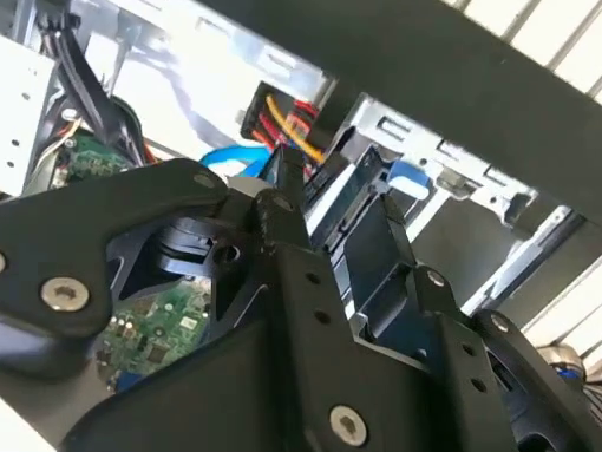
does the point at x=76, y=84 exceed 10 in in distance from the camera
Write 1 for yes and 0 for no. 0
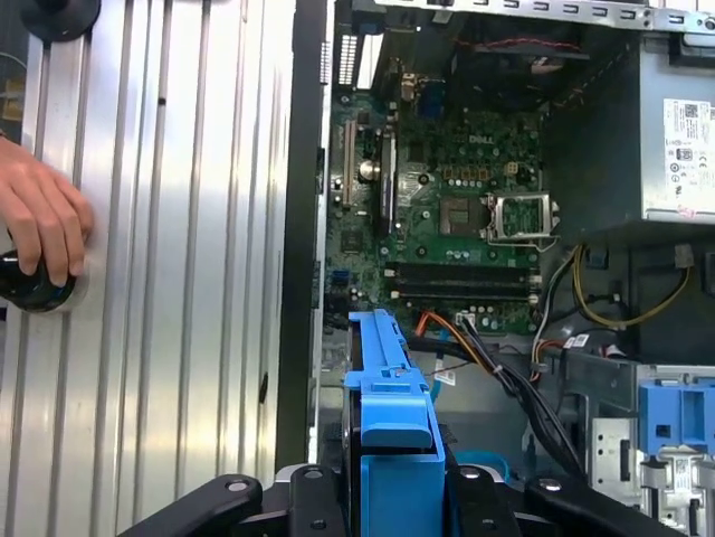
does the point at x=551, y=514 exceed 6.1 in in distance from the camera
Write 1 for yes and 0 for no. 0
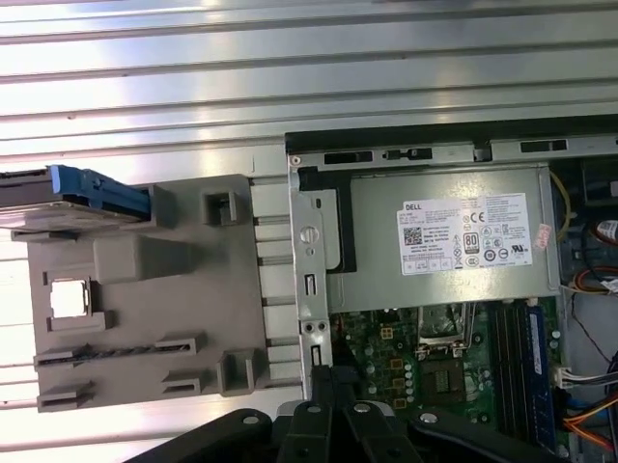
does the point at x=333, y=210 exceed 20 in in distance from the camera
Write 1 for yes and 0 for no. 0
